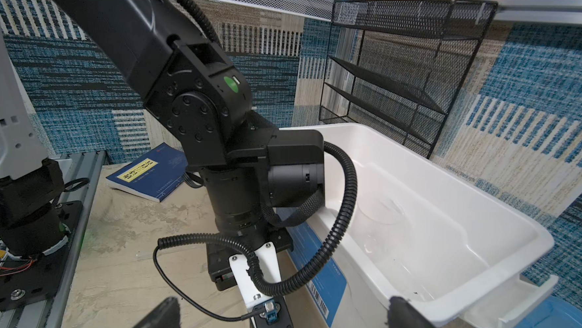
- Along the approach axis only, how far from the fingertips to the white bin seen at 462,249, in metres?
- About 0.203 m.
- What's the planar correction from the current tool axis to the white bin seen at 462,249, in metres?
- Go 0.281 m to the right and 0.151 m down.
